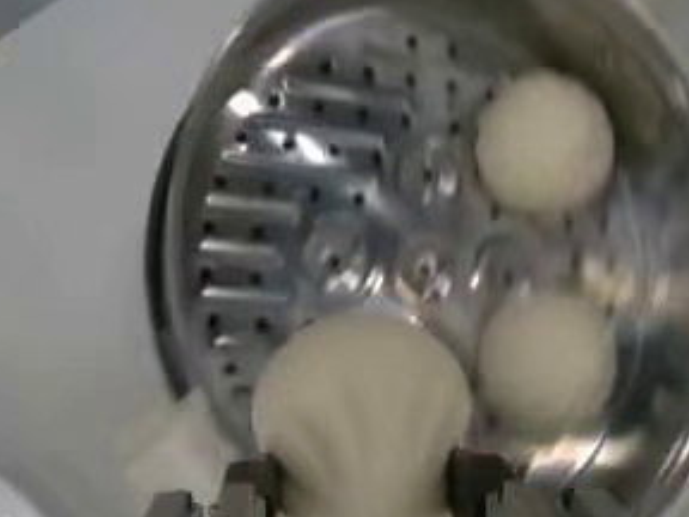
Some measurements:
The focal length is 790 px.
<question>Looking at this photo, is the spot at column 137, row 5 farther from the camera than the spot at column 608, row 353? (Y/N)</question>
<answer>Y</answer>
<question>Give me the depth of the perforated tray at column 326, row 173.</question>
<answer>Relative to the camera, the perforated tray at column 326, row 173 sits at a depth of 412 mm.</answer>
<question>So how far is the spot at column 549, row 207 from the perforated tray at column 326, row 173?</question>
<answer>The spot at column 549, row 207 and the perforated tray at column 326, row 173 sit about 123 mm from each other.</answer>
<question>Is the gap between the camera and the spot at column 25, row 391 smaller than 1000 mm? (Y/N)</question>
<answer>Y</answer>
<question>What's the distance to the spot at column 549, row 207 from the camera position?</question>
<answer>The camera is separated from the spot at column 549, row 207 by 432 mm.</answer>
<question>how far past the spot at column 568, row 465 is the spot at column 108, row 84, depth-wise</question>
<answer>The additional distance from the camera to the spot at column 108, row 84, beyond the spot at column 568, row 465, is 122 mm.</answer>
